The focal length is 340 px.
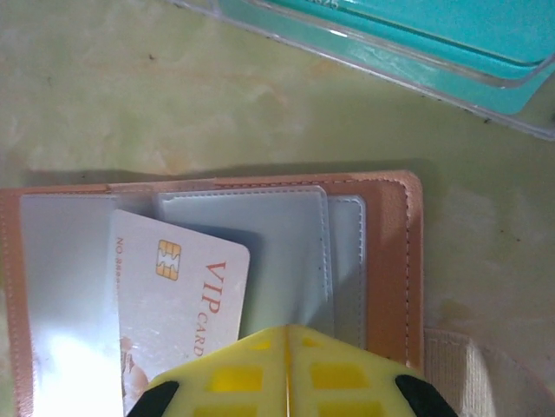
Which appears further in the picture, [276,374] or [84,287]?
[84,287]

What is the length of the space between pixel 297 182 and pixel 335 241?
2.0 centimetres

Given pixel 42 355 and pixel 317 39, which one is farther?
pixel 42 355

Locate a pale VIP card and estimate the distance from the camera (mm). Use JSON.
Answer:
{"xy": [186, 279], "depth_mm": 106}

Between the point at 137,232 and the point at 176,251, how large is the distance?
1.7 cm

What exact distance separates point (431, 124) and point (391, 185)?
0.060 feet

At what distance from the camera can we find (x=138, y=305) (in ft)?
0.374

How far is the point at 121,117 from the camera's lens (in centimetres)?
12.4

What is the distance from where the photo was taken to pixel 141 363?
4.57 inches

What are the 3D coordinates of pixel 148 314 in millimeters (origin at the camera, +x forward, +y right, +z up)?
(113, -44, -35)

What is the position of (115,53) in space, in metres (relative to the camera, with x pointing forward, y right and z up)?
(0.124, -0.061, 0.057)

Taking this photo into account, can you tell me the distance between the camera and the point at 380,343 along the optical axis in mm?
91

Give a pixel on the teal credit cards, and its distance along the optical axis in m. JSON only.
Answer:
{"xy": [408, 29], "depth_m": 0.075}

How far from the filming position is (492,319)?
83 mm

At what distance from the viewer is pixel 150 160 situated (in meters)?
0.120

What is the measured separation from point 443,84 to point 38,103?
0.503 ft

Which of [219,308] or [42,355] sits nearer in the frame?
[219,308]

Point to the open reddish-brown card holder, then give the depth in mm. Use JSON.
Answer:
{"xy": [391, 261], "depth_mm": 89}

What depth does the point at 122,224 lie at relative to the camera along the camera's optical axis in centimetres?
11.5

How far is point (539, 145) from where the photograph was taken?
0.078m
